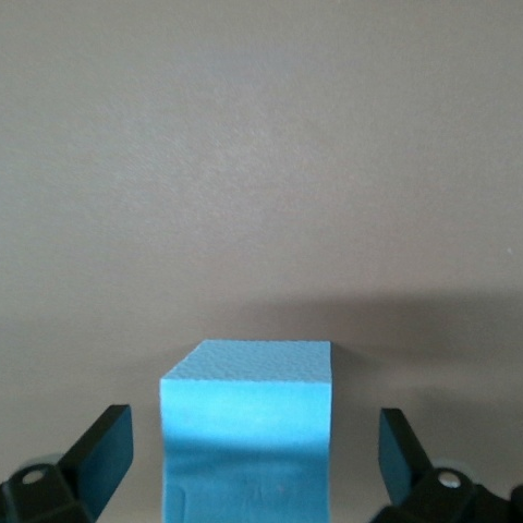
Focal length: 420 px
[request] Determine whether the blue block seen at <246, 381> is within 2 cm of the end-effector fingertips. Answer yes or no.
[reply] no
